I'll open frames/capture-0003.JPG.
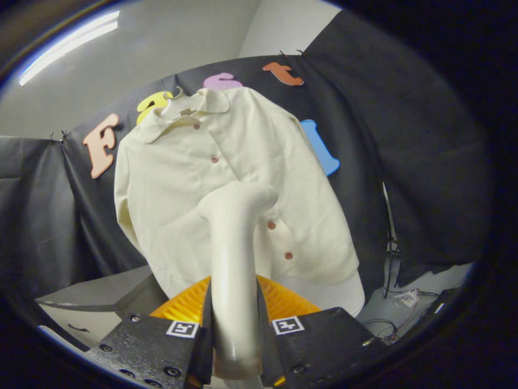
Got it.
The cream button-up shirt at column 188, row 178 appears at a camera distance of 0.31 metres.
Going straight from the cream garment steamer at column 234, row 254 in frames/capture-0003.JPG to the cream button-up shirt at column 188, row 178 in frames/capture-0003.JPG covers 0.24 metres.
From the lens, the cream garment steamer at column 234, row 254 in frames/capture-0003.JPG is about 0.12 metres away.
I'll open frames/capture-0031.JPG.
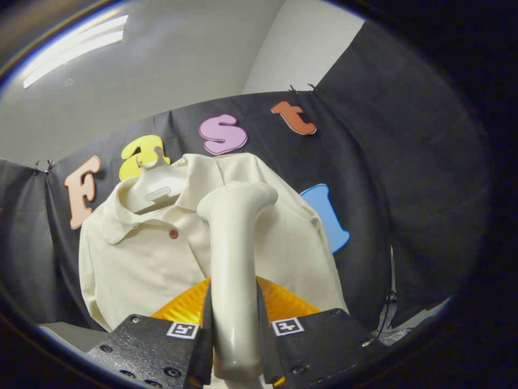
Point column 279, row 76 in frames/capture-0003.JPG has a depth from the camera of 0.77 metres.
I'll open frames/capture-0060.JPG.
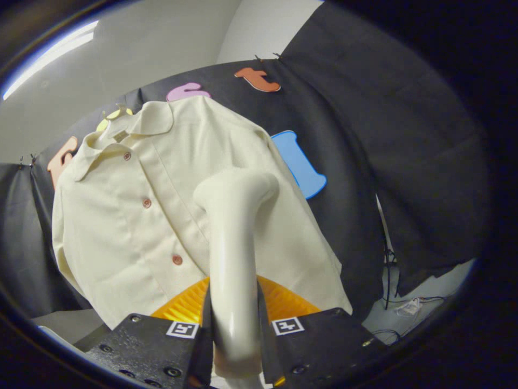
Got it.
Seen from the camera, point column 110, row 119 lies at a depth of 0.25 metres.
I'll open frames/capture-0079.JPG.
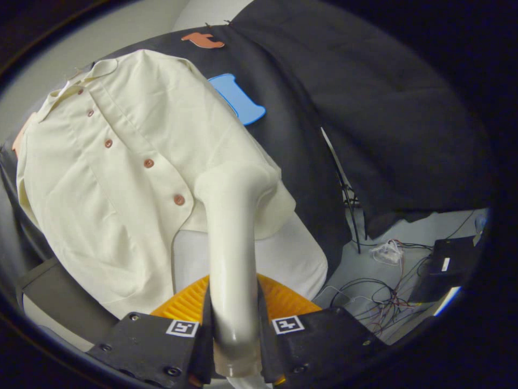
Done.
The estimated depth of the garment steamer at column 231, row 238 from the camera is 0.12 metres.
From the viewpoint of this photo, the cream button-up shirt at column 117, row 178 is 0.18 metres away.
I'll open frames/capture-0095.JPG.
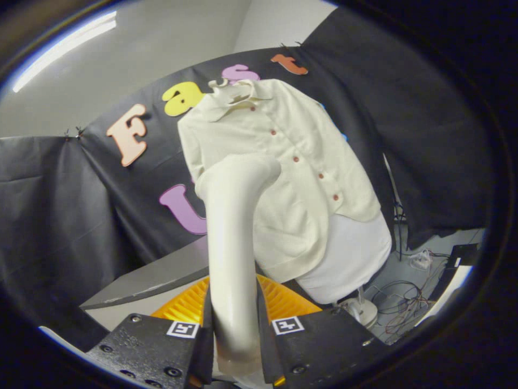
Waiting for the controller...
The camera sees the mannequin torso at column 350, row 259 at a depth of 0.40 metres.
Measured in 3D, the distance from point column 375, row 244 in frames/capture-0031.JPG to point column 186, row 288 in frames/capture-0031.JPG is 0.74 metres.
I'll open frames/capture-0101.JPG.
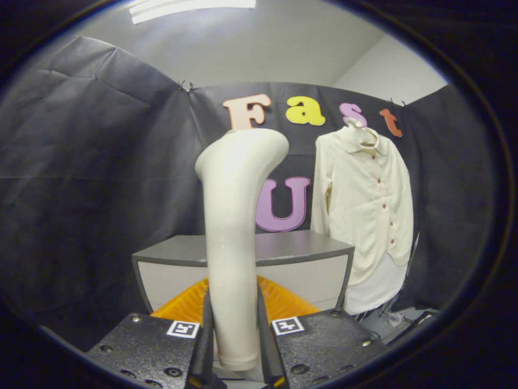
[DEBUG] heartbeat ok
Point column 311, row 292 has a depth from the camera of 0.33 metres.
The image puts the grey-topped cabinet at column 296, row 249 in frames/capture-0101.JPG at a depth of 0.39 metres.
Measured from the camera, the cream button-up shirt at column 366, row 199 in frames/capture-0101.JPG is 0.51 metres away.
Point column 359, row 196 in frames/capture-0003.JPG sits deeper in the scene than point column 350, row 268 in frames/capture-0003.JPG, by 0.43 metres.
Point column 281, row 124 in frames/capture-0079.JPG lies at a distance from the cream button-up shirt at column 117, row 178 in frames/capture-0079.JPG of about 0.65 metres.
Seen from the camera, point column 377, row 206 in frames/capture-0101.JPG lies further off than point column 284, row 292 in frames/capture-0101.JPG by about 0.40 metres.
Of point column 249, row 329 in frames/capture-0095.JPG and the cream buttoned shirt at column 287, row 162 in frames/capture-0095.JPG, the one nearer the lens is point column 249, row 329 in frames/capture-0095.JPG.
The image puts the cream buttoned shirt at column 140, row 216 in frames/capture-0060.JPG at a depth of 0.20 metres.
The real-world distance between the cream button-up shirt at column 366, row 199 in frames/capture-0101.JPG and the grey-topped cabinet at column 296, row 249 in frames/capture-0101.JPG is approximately 0.32 metres.
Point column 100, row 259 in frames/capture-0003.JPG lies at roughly 0.48 metres from the camera.
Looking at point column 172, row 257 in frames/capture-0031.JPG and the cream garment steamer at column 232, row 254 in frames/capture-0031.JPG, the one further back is point column 172, row 257 in frames/capture-0031.JPG.
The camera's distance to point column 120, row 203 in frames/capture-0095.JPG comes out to 0.64 metres.
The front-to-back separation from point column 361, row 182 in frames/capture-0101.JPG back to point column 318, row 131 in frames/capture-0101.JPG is 0.36 metres.
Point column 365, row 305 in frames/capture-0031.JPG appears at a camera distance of 0.53 metres.
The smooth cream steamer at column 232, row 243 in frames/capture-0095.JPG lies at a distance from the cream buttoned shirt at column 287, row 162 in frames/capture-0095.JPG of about 0.35 metres.
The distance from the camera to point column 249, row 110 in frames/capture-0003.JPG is 0.37 metres.
